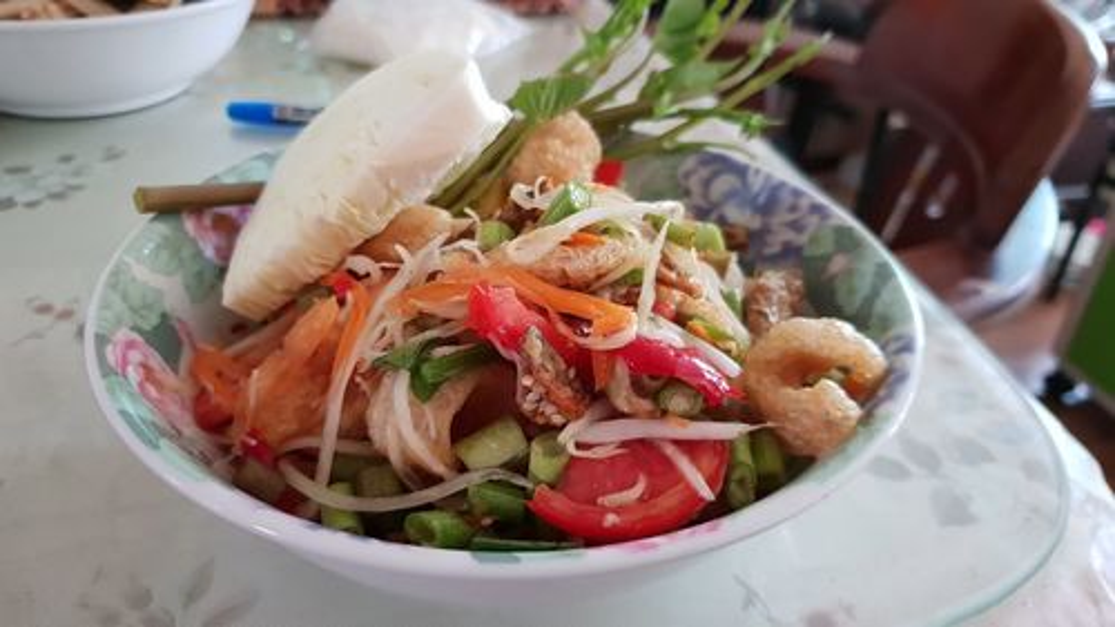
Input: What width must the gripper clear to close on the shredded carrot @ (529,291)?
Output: ~0.6 cm
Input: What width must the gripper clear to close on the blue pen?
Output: ~0.9 cm
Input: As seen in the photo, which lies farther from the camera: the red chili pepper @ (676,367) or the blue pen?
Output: The blue pen
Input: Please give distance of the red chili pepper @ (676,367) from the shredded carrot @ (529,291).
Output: ~4.2 cm
